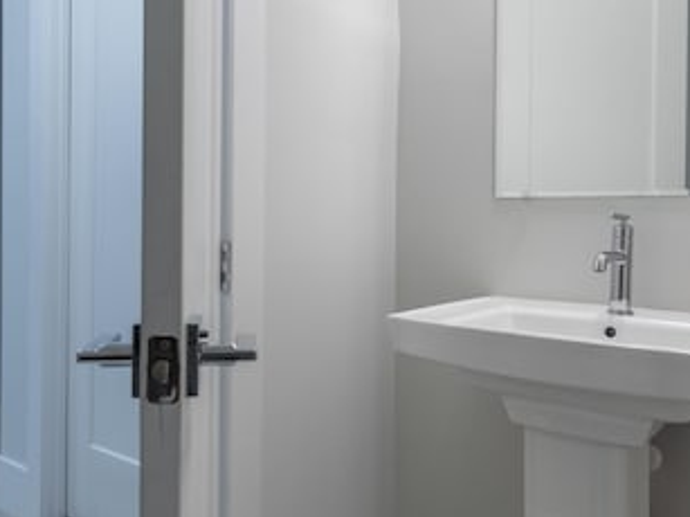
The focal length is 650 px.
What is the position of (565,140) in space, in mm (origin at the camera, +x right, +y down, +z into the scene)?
(510, -280, 1536)

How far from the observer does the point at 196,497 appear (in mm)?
744

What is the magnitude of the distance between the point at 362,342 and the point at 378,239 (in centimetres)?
27

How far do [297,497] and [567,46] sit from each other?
1.20 metres

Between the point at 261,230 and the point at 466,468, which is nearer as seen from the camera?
the point at 261,230

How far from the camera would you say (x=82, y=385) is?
213cm

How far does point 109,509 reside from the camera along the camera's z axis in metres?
2.08

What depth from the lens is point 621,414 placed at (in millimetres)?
1135

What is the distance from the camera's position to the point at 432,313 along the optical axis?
139 centimetres

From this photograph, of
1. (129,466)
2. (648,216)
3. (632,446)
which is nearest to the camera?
(632,446)

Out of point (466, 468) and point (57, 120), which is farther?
point (57, 120)

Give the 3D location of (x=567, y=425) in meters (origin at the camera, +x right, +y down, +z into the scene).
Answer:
(0.39, 0.29, 1.21)

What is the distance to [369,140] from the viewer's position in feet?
5.39

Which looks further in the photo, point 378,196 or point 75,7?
point 75,7

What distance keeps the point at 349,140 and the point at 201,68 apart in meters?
0.84

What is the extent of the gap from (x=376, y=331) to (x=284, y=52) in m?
0.75

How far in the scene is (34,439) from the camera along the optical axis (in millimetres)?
2138

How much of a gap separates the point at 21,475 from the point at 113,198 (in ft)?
3.28

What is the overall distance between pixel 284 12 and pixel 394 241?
2.22ft

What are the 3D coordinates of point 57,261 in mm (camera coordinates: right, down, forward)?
(-948, 7, 2096)

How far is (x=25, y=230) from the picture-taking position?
2.12 meters

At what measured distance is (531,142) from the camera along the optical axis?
5.13 ft

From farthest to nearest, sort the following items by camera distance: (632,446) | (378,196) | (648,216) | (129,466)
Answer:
(129,466) → (378,196) → (648,216) → (632,446)
